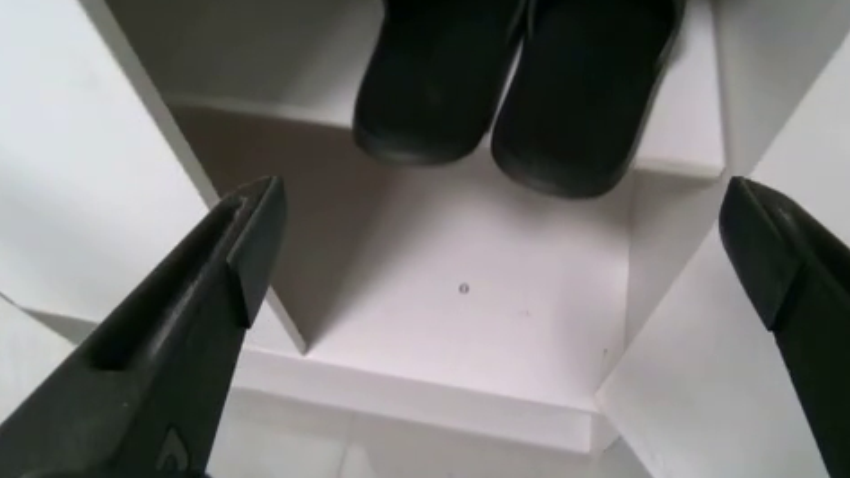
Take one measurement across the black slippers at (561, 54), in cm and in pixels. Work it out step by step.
Real span ≈ 15.0 cm
Edge pixels: (385, 18), (659, 75)
Span in the image = √((659 - 385)² + (75 - 18)²) = 280 px
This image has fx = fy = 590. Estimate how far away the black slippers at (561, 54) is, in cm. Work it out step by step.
Depth = focal length · real span / span in the image = 590 · 15.0 / 280 = 31.6 cm
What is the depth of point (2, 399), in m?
0.579
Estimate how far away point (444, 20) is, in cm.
32.2
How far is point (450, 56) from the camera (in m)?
0.310
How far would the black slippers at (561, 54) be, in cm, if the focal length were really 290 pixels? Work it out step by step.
Depth = focal length · real span / span in the image = 290 · 15.0 / 280 = 15.5 cm
